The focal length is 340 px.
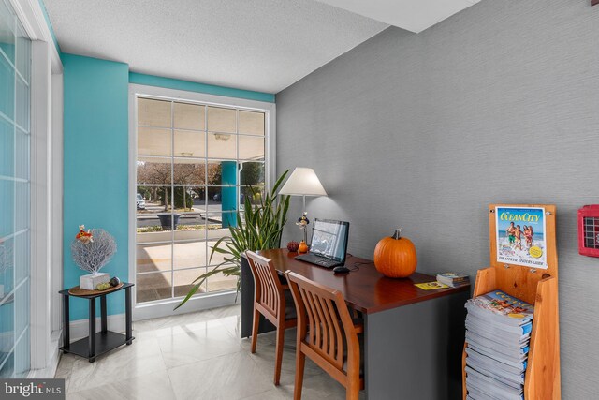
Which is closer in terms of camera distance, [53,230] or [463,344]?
[463,344]

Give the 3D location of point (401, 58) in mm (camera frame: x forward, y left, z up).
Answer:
(2479, -747, 1039)

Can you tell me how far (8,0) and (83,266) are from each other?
1984mm

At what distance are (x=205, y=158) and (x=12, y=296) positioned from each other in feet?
7.58

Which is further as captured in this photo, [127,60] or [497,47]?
[127,60]

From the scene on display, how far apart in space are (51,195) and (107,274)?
0.87 m

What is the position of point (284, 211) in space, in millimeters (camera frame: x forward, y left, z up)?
(3682, 169, -123)

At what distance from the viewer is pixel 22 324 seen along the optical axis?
216cm

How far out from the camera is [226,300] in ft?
13.0

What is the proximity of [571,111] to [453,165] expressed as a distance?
2.12 ft

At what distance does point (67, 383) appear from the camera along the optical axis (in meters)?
2.37

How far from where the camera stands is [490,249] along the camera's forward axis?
1.84 m

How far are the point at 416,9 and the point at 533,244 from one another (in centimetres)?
146

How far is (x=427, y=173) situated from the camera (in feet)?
7.47

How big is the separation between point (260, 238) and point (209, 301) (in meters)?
1.01

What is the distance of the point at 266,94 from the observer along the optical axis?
13.8 ft

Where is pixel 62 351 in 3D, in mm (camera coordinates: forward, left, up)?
(2805, 1974, -1261)

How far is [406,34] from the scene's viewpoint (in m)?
2.43

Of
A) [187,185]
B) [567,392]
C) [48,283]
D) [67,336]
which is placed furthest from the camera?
[187,185]

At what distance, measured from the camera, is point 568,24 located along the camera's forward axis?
5.20 feet

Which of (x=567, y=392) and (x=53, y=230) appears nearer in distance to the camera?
(x=567, y=392)

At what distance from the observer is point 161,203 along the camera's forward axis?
371cm

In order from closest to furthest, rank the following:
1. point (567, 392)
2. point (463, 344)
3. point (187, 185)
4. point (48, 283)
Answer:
point (567, 392) → point (463, 344) → point (48, 283) → point (187, 185)
